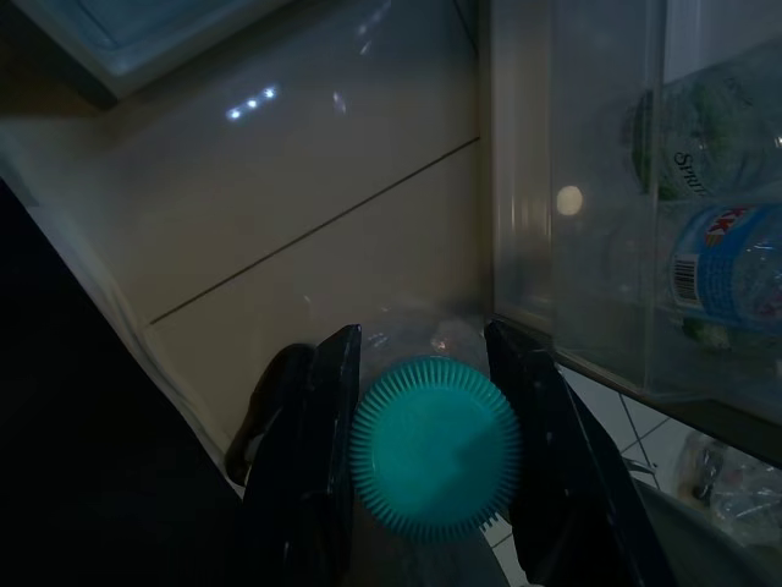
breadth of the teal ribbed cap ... 2.7cm
